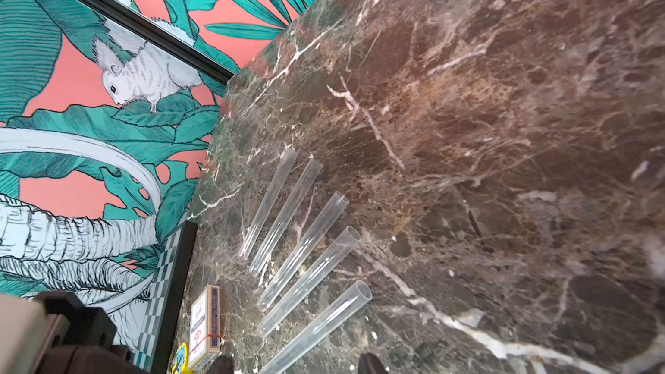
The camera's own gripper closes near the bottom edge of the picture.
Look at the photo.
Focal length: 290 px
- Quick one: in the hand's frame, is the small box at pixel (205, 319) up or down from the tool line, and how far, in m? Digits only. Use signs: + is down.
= 0.223
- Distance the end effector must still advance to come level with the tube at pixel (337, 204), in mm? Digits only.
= 169
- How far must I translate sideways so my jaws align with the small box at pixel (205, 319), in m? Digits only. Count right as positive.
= -0.118
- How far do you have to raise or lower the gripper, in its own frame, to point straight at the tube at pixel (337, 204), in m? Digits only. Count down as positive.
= 0.034
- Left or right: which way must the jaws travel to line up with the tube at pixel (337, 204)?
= right
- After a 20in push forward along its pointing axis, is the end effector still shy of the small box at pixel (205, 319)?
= no
